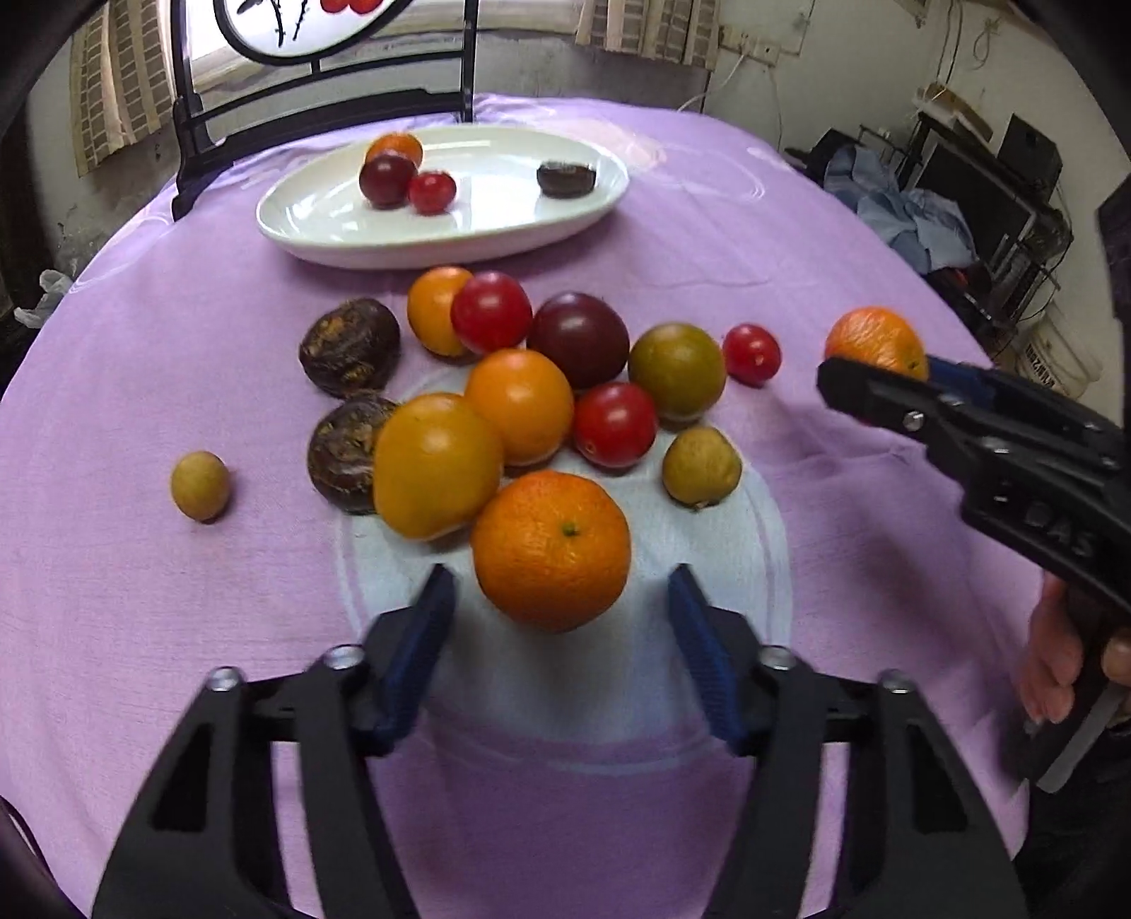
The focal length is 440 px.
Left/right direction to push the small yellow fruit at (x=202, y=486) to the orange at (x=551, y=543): right.
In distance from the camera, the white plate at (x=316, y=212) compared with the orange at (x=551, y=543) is farther.
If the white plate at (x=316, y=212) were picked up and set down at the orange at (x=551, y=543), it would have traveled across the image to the right.
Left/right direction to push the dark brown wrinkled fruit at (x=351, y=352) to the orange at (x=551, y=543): right.
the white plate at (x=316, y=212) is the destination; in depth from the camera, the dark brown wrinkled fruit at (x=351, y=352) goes farther
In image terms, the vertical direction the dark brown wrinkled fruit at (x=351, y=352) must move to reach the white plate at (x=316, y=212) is up.
